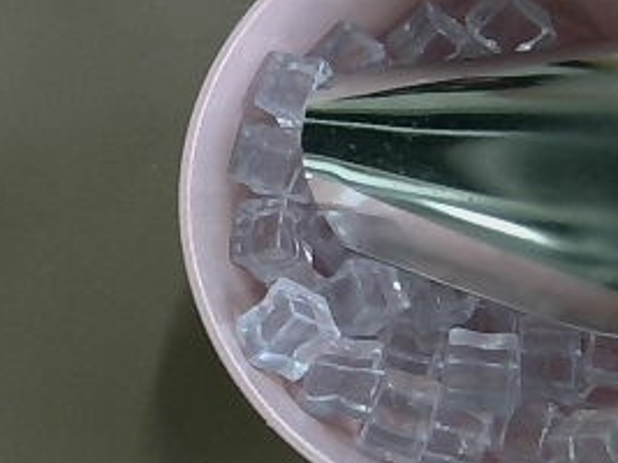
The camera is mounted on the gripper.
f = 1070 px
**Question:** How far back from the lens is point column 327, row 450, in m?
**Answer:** Its depth is about 0.311 m.

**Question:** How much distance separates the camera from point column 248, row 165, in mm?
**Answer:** I'd estimate 352 mm.

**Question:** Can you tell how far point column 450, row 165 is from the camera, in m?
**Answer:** Maybe 0.318 m.

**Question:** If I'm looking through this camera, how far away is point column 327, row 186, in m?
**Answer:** Roughly 0.337 m from the viewpoint.

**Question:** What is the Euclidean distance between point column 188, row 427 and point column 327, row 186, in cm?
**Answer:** 11.6 cm

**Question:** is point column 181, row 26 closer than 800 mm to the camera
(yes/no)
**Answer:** yes

